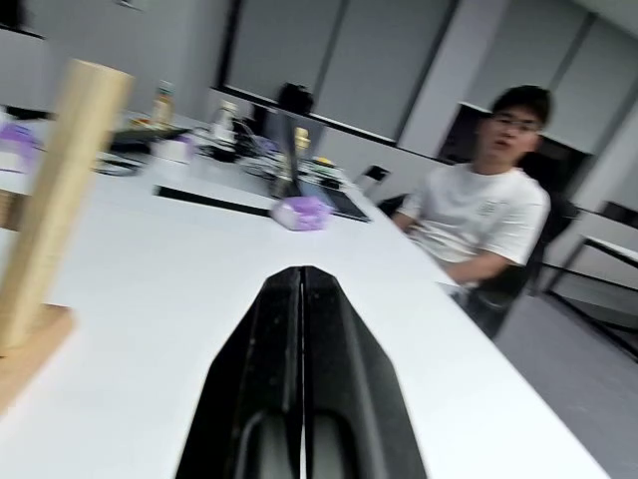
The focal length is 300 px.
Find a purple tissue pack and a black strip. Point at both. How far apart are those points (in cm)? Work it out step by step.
Purple tissue pack: at (297, 214), depth ≈ 68.4 cm
Black strip: at (164, 192), depth ≈ 67.6 cm
Gap across the image ≈ 29.7 cm
Depth gap = 68.4 − 67.6 = 0.8 cm
Straight-line distance = √(gap across the image² + depth gap²) = √(29.7² + 0.8²) = 29.7 cm
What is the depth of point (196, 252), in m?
0.478
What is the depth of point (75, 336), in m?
0.279
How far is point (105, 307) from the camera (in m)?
0.321
